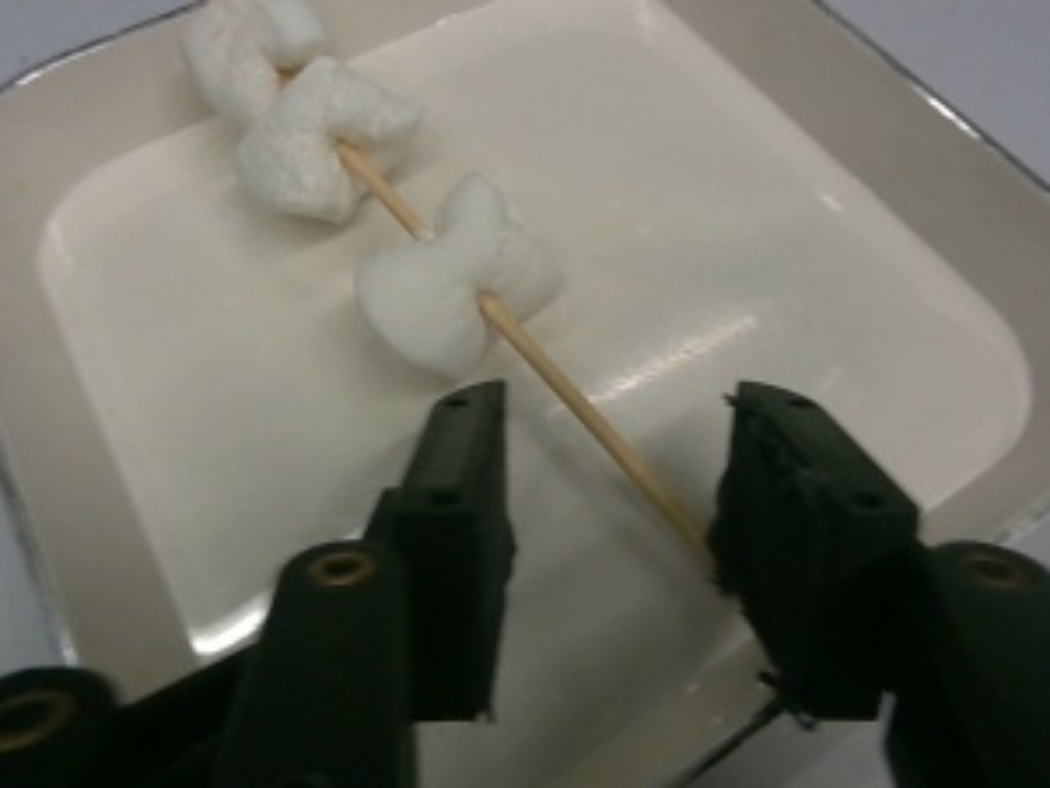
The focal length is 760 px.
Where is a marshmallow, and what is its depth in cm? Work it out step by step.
Position in the image: (421, 281)
Edge pixels: (386, 341), (524, 228)
Apparent size = sqrt((524 - 386)^2 + (341 - 228)^2) = 178 px
Real size ≈ 2.7 cm
Depth = focal length * real size / apparent size = 760 * 2.7 / 178 = 11.5 cm
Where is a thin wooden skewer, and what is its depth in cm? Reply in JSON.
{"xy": [502, 316], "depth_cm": 11.4}
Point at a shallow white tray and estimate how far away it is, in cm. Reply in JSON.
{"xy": [803, 236], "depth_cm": 13.5}
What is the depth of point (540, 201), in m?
0.140
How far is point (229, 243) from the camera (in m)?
0.137
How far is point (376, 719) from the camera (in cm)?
4.9
